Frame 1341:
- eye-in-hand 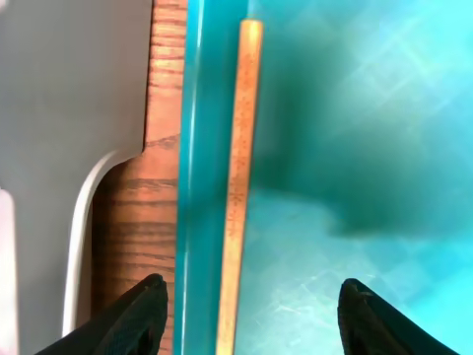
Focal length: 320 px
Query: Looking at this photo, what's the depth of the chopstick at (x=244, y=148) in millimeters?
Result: The estimated depth of the chopstick at (x=244, y=148) from the camera is 110 mm.
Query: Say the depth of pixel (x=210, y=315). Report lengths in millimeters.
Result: Relative to the camera, pixel (x=210, y=315) sits at a depth of 125 mm.
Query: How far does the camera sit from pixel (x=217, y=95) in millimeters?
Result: Along the camera's viewing axis, pixel (x=217, y=95) is 101 mm out.
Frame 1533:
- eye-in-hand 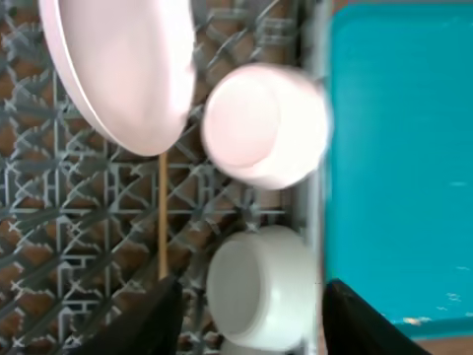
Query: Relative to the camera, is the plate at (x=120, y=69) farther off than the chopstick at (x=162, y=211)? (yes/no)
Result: No
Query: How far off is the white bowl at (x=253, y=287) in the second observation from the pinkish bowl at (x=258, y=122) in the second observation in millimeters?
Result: The vector from the pinkish bowl at (x=258, y=122) in the second observation to the white bowl at (x=253, y=287) in the second observation has a length of 137 mm.
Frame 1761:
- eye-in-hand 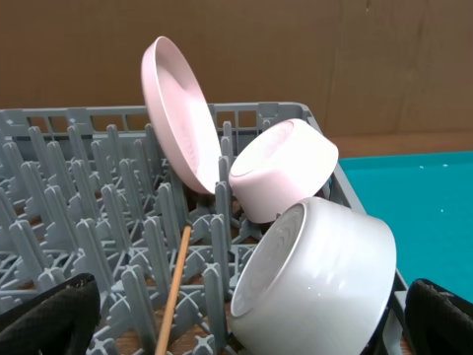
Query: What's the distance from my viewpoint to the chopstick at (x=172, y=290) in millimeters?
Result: The depth of the chopstick at (x=172, y=290) is 269 mm.
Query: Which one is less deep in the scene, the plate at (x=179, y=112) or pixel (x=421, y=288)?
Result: From the camera's viewpoint, the closer of the plate at (x=179, y=112) and pixel (x=421, y=288) is pixel (x=421, y=288).
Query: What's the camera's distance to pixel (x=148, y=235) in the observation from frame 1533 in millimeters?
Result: The range from the camera to pixel (x=148, y=235) in the observation from frame 1533 is 368 mm.
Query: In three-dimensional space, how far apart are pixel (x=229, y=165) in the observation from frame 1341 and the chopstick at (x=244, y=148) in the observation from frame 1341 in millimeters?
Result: The Euclidean distance from pixel (x=229, y=165) in the observation from frame 1341 to the chopstick at (x=244, y=148) in the observation from frame 1341 measures 8 mm.
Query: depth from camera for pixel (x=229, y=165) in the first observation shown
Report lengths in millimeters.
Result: The distance between the lens and pixel (x=229, y=165) in the first observation shown is 112 mm.
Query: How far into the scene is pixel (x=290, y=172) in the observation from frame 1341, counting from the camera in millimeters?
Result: The distance between the lens and pixel (x=290, y=172) in the observation from frame 1341 is 110 mm.
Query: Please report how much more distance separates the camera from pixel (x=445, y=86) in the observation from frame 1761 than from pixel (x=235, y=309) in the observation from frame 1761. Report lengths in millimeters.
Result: The depth gap between pixel (x=235, y=309) in the observation from frame 1761 and the farther pixel (x=445, y=86) in the observation from frame 1761 is 382 mm.
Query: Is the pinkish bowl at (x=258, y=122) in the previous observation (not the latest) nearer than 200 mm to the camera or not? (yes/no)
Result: No
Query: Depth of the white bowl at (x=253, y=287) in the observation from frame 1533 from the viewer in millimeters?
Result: The z-distance from the camera to the white bowl at (x=253, y=287) in the observation from frame 1533 is 268 mm.
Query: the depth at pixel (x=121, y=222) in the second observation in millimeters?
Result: Relative to the camera, pixel (x=121, y=222) in the second observation sits at a depth of 365 mm.
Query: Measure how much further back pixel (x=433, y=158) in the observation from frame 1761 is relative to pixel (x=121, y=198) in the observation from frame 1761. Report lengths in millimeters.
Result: Depth-wise, pixel (x=433, y=158) in the observation from frame 1761 exceeds pixel (x=121, y=198) in the observation from frame 1761 by 105 mm.
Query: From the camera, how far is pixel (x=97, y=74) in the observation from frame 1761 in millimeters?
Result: The camera is separated from pixel (x=97, y=74) in the observation from frame 1761 by 574 mm.
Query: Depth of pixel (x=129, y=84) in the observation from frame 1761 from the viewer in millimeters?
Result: The range from the camera to pixel (x=129, y=84) in the observation from frame 1761 is 580 mm.
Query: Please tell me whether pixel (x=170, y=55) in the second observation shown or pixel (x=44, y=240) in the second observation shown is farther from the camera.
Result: Of pixel (x=170, y=55) in the second observation shown and pixel (x=44, y=240) in the second observation shown, the one sitting further away is pixel (x=44, y=240) in the second observation shown.
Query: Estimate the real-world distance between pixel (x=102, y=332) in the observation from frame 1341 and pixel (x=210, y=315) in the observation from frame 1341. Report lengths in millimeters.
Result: Going straight from pixel (x=102, y=332) in the observation from frame 1341 to pixel (x=210, y=315) in the observation from frame 1341 covers 68 mm.
